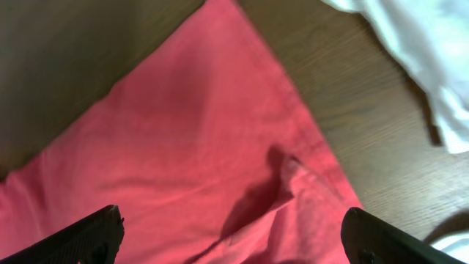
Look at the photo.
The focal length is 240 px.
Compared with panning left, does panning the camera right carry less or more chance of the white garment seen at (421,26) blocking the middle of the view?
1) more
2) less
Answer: 1
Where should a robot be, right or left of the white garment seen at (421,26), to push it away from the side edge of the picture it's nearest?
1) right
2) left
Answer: 1
